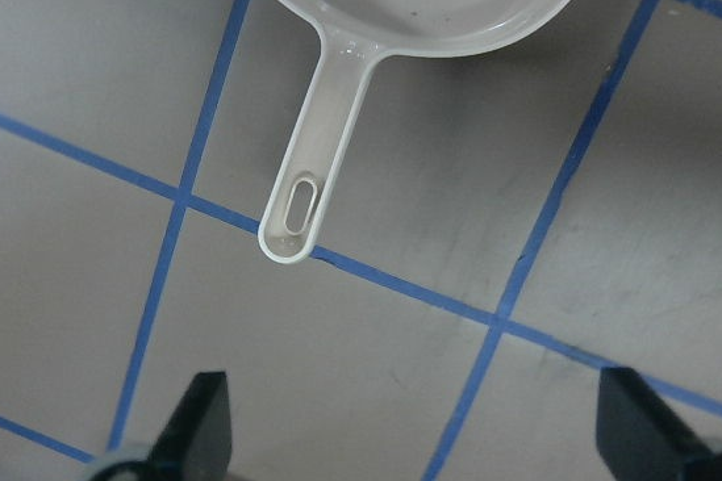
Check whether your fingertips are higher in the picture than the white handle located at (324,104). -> no
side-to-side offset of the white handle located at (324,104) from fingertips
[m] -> 0.040 metres left
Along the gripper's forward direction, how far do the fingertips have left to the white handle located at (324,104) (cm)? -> 19.1 centimetres
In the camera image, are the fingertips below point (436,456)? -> no
